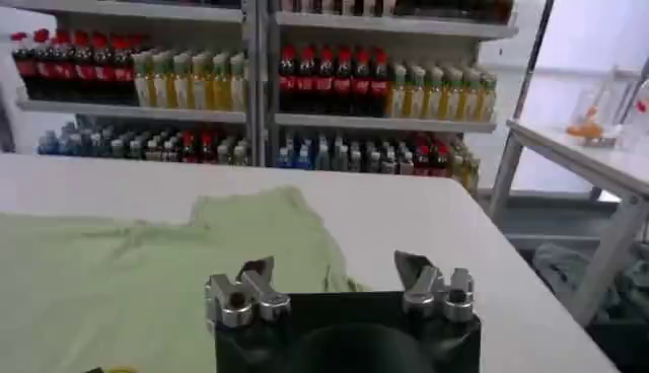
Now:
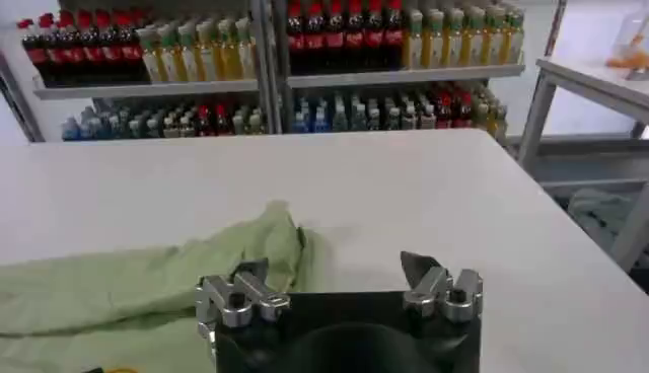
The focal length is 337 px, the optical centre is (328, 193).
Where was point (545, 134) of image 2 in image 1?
[512, 189]
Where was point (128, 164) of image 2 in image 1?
[111, 183]
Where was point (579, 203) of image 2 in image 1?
[543, 257]
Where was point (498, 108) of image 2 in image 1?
[471, 161]
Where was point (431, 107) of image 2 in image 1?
[410, 155]
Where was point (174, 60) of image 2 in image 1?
[166, 86]
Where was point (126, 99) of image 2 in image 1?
[111, 119]
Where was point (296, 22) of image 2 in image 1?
[288, 64]
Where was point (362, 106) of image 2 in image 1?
[345, 148]
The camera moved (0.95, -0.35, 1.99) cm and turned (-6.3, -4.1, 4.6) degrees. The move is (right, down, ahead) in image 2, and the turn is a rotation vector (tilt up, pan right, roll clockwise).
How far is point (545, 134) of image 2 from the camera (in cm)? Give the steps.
Match in image 1: (512, 189)
Lens distortion: small
Corrected for the turn = (512, 189) rotated by (6.3, 4.1, -4.6) degrees = (544, 134)
Parallax in x = 544 - 545 = -1 px, too small to triangulate
Depth ≈ 209.5 cm
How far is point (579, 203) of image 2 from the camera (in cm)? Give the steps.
Match in image 1: (543, 257)
Lens distortion: small
Corrected for the turn = (543, 257) rotated by (6.3, 4.1, -4.6) degrees = (579, 203)
Parallax in x = 579 - 579 = 0 px, too small to triangulate
Depth ≈ 118.7 cm
